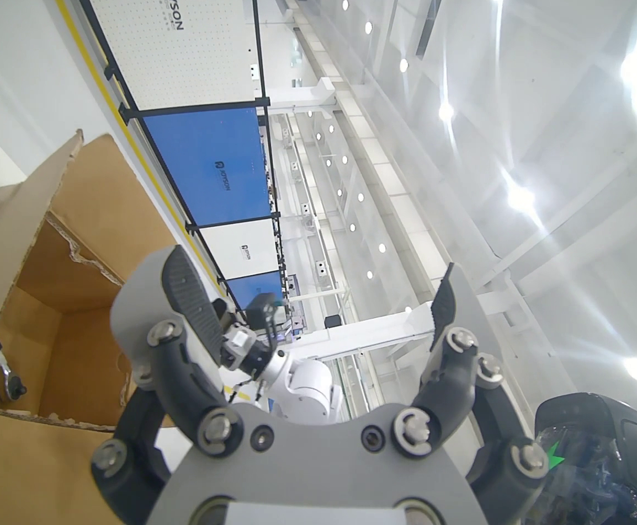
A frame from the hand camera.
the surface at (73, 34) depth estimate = 1.43 meters
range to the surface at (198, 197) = 2.86 meters
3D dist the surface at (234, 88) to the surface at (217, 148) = 0.58 meters
